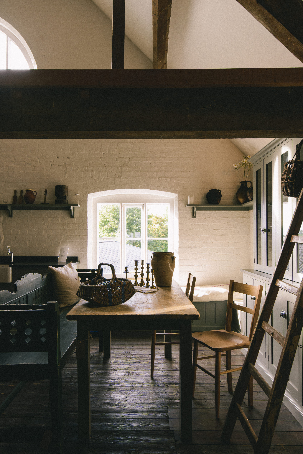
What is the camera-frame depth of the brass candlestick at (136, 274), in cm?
271.1
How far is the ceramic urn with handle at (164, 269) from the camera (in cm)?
264.3
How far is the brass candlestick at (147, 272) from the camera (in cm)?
273.0
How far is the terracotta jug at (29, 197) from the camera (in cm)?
423.0
